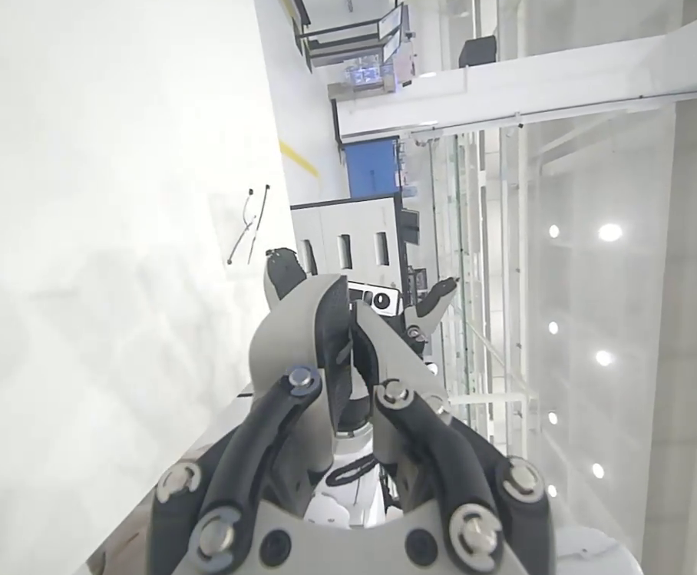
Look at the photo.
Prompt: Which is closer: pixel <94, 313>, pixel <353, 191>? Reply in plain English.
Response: For pixel <94, 313> versus pixel <353, 191>, closer to the camera is pixel <94, 313>.

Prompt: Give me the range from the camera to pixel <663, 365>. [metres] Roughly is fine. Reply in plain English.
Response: Looking through the camera, pixel <663, 365> is about 3.0 m away.

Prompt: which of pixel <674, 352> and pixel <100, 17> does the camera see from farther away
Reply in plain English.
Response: Out of pixel <674, 352> and pixel <100, 17>, the one further from the camera is pixel <674, 352>.

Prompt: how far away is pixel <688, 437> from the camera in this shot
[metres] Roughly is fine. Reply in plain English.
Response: From where the picture was taken, pixel <688, 437> is about 2.9 m away.

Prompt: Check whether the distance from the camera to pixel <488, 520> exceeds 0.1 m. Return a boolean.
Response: False

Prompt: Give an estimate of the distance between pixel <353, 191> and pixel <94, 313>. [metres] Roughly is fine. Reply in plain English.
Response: The distance of pixel <353, 191> from pixel <94, 313> is about 3.4 m.

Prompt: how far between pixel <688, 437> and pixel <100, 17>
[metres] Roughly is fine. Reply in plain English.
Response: The actual distance between pixel <688, 437> and pixel <100, 17> is close to 4.4 m.

